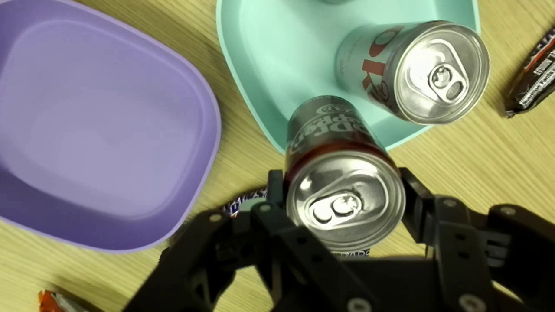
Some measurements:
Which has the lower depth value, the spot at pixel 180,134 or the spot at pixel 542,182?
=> The spot at pixel 180,134.
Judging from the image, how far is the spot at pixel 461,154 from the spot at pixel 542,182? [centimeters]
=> 9.9 centimeters.
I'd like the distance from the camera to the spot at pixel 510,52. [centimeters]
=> 27.7 centimeters.
